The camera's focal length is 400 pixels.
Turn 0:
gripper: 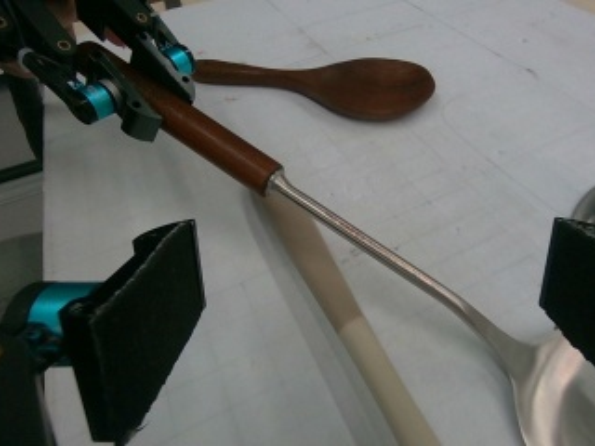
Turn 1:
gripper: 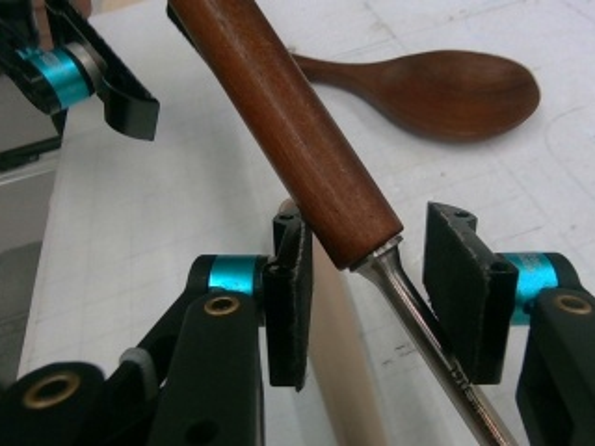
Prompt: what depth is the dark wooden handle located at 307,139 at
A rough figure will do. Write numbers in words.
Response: Nine centimetres.

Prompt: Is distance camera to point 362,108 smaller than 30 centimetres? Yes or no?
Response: Yes.

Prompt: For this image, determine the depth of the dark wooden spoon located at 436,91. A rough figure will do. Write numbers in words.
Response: Twenty-four centimetres.

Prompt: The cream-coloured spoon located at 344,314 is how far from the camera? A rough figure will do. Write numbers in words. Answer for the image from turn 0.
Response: Eighteen centimetres.

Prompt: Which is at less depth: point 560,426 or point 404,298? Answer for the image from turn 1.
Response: Point 560,426.

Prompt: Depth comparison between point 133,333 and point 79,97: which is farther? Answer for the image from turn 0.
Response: Point 79,97.

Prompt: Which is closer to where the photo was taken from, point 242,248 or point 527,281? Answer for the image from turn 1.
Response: Point 527,281.

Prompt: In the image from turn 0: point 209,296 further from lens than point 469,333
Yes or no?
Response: Yes.

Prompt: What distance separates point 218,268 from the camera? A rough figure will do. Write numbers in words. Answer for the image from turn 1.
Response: Eight centimetres.

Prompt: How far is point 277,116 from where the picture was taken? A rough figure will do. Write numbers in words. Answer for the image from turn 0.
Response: Thirty-two centimetres.

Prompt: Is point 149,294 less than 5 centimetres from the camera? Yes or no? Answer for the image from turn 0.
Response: No.

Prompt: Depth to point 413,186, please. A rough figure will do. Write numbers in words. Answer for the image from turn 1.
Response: Twenty-one centimetres.

